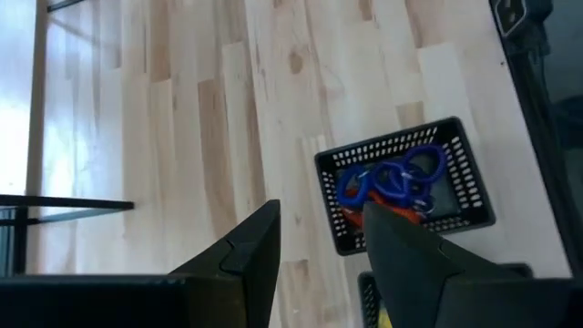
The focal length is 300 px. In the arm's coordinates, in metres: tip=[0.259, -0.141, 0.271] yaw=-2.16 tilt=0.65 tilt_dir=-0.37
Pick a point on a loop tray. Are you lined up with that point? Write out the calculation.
Loop tray: at (404, 182)
Spot straight below the gripper: (338, 240)
Error right in the image ~ 0.075 m
Error up in the image ~ 0.061 m
Image right, in the arm's axes = (cos(yaw), sin(yaw)) = (cos(-2.16), sin(-2.16)) = (-0.556, -0.831)
Image up, in the arm's axes = (-sin(yaw), cos(yaw)) = (0.831, -0.556)
Move = error right * image right + error up * image up = 0.075 * (-0.556, -0.831) + 0.061 * (0.831, -0.556) = (0.009, -0.096) m
New position = tip + move = (0.259, -0.141) + (0.009, -0.096) = (0.268, -0.237) m
Distance to move = sqrt(0.009**2 + (-0.096)**2) = 0.096 m
Lined up (within 0.02 m)? 0.096 >= 0.02, so no
